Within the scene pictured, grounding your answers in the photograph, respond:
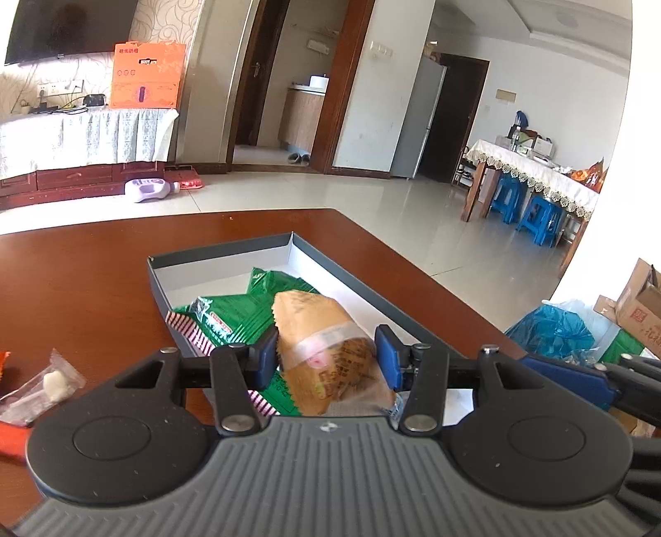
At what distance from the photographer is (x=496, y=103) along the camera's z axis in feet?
11.64

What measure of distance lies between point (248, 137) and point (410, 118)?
73.54 inches

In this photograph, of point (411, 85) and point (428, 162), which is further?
point (428, 162)

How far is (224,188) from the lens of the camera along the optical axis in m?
1.86

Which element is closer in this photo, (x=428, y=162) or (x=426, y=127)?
(x=426, y=127)

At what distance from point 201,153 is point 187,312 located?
2143mm

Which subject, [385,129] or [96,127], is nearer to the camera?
[96,127]

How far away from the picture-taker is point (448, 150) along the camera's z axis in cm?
416.8

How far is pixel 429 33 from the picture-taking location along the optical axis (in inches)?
155.19

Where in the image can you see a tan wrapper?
[331, 355]

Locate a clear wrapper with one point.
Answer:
(46, 384)

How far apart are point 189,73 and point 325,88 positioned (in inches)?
61.04

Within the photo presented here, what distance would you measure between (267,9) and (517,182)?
348.9cm

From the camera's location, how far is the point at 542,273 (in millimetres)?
1982

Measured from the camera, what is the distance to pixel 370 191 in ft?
8.57

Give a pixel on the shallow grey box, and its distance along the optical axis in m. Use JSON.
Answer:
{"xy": [223, 252], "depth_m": 0.301}

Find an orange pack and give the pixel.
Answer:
(13,438)

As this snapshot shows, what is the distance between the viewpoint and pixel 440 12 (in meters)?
3.37

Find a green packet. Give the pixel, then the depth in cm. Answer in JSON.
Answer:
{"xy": [240, 314], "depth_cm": 17.0}

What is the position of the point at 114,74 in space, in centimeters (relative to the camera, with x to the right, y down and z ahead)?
(-112.7, -94.0, 108.3)

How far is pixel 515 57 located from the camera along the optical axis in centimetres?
311.9

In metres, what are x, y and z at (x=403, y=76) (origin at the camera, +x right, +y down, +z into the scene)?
(0.720, -1.809, 2.671)
